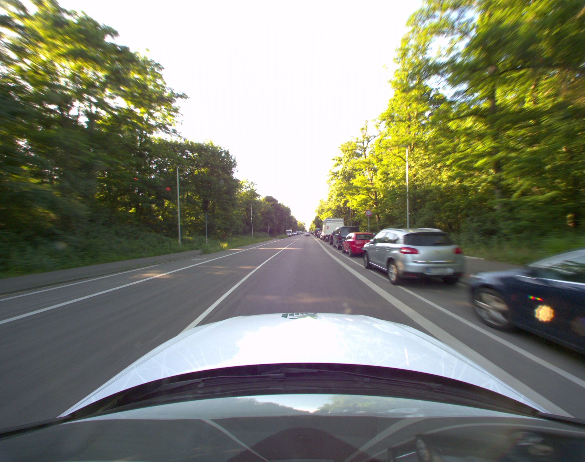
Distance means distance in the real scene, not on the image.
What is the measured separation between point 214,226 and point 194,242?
7393 mm

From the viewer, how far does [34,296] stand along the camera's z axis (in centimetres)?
638

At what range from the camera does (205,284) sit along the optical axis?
22.0 ft

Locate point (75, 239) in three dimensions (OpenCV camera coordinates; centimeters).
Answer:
(-1229, 51, 1215)

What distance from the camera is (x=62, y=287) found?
7.56 m

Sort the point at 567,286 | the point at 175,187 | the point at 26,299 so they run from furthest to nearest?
the point at 175,187
the point at 26,299
the point at 567,286

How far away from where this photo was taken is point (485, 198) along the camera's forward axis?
14.0 m

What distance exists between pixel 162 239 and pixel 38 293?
1413 cm

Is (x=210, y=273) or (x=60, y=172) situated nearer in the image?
(x=210, y=273)

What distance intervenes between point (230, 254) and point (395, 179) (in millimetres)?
15870

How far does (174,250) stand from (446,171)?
78.9 feet

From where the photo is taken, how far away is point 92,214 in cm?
1528

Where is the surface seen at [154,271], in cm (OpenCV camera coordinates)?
(-650, 189, 1000)

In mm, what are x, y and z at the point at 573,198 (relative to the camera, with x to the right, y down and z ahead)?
(14870, -1665, 11746)

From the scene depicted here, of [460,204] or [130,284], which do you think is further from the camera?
[460,204]

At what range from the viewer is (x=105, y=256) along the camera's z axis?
1343 centimetres

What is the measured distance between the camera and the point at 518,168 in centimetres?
896

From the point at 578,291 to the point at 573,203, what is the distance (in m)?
13.8

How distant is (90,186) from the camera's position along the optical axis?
1304cm

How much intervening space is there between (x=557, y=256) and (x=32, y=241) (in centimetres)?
1945

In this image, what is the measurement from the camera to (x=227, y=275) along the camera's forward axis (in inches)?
316

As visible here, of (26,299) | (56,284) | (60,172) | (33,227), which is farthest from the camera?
(60,172)

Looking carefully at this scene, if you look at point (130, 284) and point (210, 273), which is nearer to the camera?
point (130, 284)
